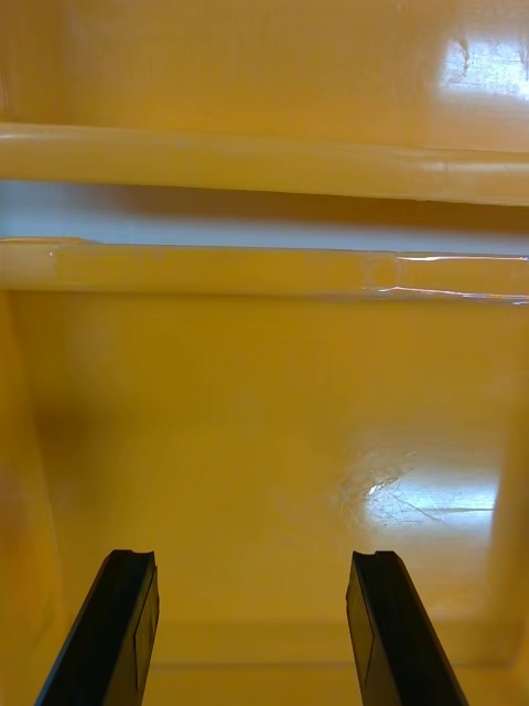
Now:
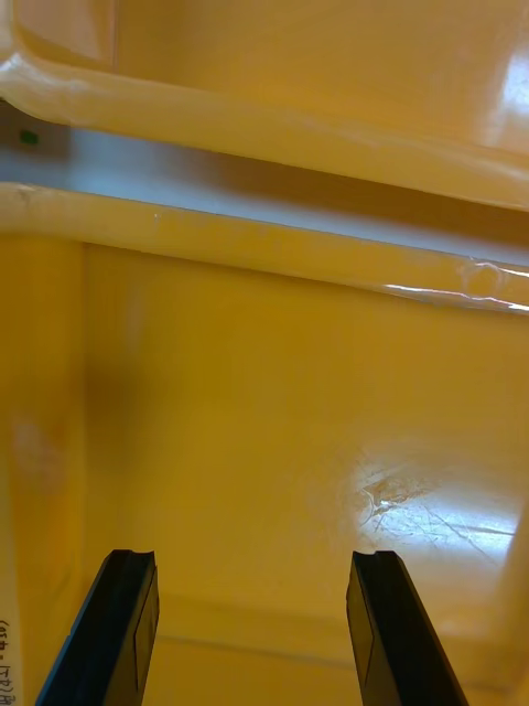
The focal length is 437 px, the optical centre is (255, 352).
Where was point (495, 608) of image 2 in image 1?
[481, 584]
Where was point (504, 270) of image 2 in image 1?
[404, 258]
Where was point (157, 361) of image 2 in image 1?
[103, 391]
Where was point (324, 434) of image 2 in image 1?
[282, 438]
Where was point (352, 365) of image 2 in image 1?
[296, 367]
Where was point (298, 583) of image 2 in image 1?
[283, 590]
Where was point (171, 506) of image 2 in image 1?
[143, 533]
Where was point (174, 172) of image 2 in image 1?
[88, 204]
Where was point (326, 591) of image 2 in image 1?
[313, 594]
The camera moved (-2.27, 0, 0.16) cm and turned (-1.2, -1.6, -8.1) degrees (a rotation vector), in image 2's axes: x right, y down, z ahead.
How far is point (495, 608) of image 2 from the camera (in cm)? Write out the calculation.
In image 1: (481, 584)
Lens distortion: small
Corrected for the turn = (481, 584) rotated by (1.2, 1.6, 8.1) degrees = (459, 606)
Disparity in x = 459 − 495 = -36 px
Pixels from centre = 459 − 255 = 204 px
Depth = (focal length × move right − pixels from centre × move ahead) ÷ disparity = (437 × (-2.27) − 204 × 0.16) ÷ (-36) = (-991.99 − 32.64) ÷ (-36) = -1024.63 ÷ (-36) = 28.5 cm
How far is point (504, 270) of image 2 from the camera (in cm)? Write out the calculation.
In image 1: (404, 258)
Lens distortion: small
Corrected for the turn = (404, 258) rotated by (1.2, 1.6, 8.1) degrees = (431, 271)
Disparity in x = 431 − 504 = -73 px
Pixels from centre = 431 − 255 = 176 px
Depth = (focal length × move right − pixels from centre × move ahead) ÷ disparity = (437 × (-2.27) − 176 × 0.16) ÷ (-73) = (-991.99 − 28.16) ÷ (-73) = -1020.15 ÷ (-73) = 14.0 cm
